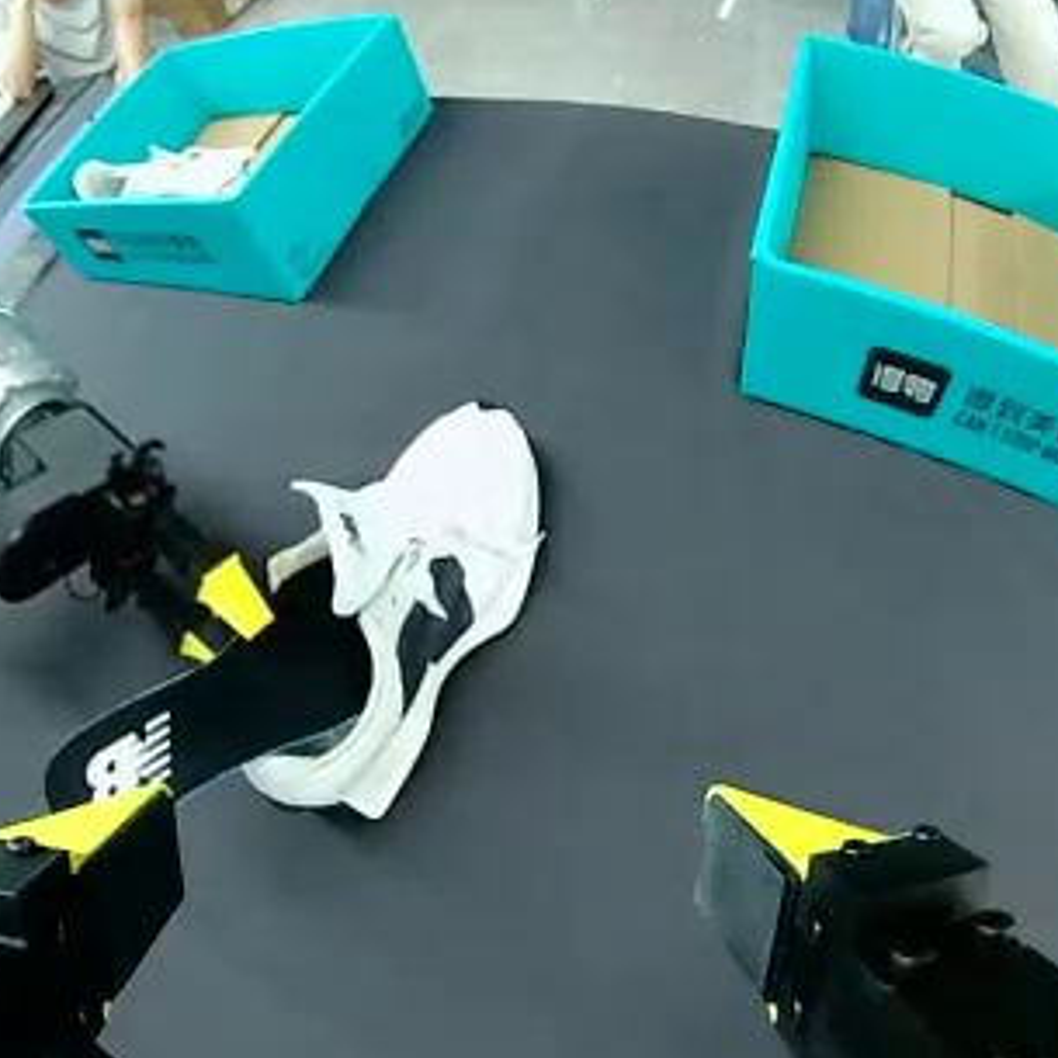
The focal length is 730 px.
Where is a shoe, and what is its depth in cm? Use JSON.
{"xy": [431, 549], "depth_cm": 42.9}
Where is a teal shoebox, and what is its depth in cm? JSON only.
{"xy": [345, 81], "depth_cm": 58.3}
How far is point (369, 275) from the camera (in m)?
0.64
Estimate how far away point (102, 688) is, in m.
0.55
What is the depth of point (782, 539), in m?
0.44
